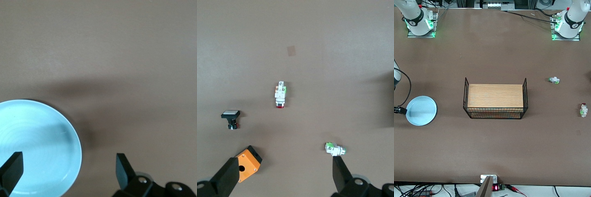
- axial distance tip to the plate at pixel (23, 143): 3.9 inches
- the plate at pixel (23, 143) offset from gripper (L/R): left 3.4 inches
